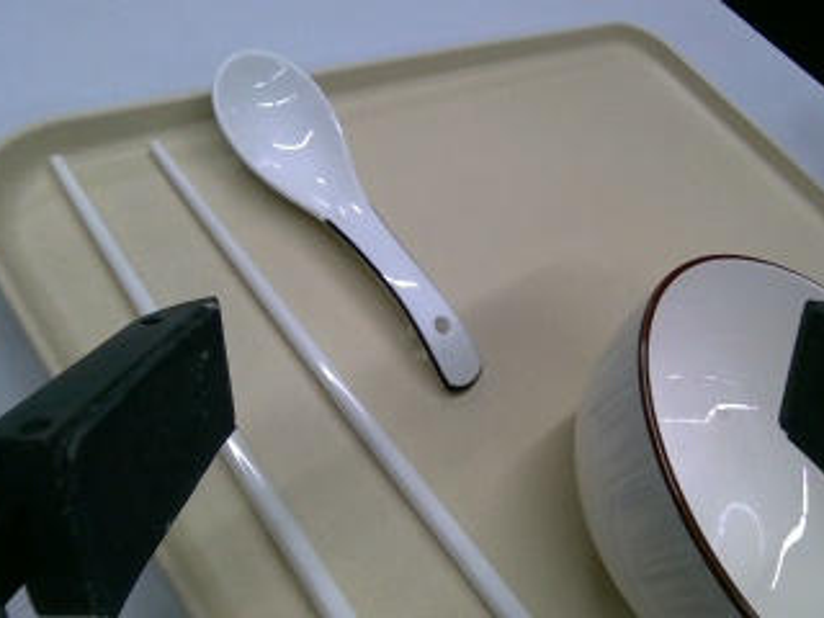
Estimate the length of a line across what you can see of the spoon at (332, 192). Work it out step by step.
True span ≈ 13.5 cm
Opposite edges: (231, 57), (473, 380)
Span in the image = √((473 − 231)² + (380 − 57)²) = 404 px
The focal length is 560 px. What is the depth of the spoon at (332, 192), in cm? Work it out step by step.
Distance from the camera = focal length × true span ÷ span in the image = 560 × 13.5 ÷ 404 = 18.7 cm
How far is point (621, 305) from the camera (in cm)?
23.1
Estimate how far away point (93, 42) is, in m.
0.203
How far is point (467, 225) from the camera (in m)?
0.220
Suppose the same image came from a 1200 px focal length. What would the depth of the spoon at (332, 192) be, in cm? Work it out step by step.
Distance from the camera = focal length × true span ÷ span in the image = 1200 × 13.5 ÷ 404 = 40.1 cm
